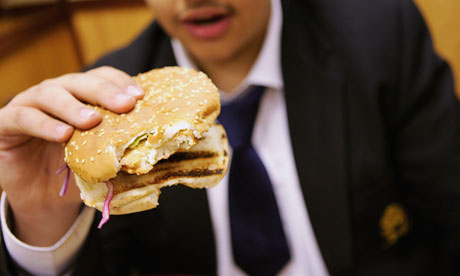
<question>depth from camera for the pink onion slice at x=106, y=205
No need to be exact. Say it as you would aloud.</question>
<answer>Thirty-six centimetres</answer>
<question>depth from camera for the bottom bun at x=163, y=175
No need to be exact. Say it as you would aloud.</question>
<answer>Thirty-seven centimetres</answer>
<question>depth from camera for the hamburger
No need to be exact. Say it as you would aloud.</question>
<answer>Thirty-five centimetres</answer>
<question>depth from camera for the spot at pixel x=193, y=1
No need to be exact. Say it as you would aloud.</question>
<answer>Forty-six centimetres</answer>
